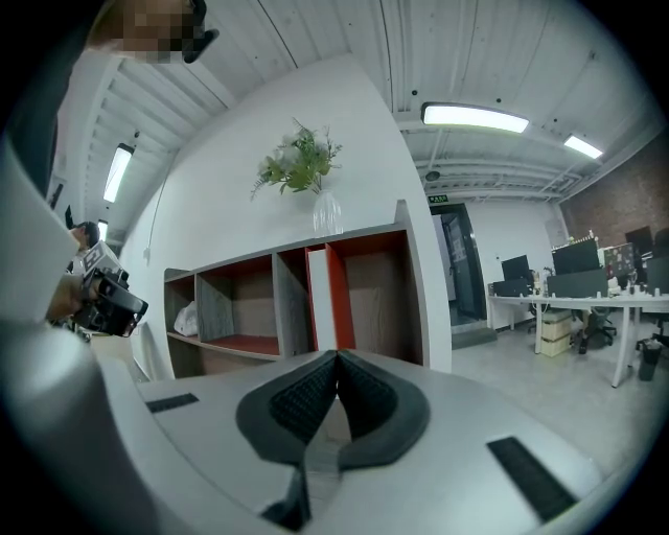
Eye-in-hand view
[request] Pick the farther one: the spot at pixel (298, 258) or the spot at pixel (469, 355).
[reply] the spot at pixel (469, 355)
[request] The spot at pixel (444, 296) is less than 800 mm from camera, true? Reply YES or NO.
[reply] YES
[request] Quick one: depth of the spot at pixel (427, 133)? A rough figure will do.
[reply] 1380 mm
[request] Please determine whether the spot at pixel (379, 346) is closer to the camera than the spot at pixel (367, 126). Reply YES or NO.
[reply] YES
[request] Say how far the spot at pixel (379, 346) is from the spot at pixel (298, 258). A rough figure will do.
[reply] 280 mm
[request] Distance from the spot at pixel (469, 355) to the spot at pixel (209, 326)? A rough figure will do.
[reply] 3119 mm
[request] How far does the spot at pixel (427, 133) sit from the spot at pixel (444, 296)? A rough figure will do.
[reply] 2161 mm
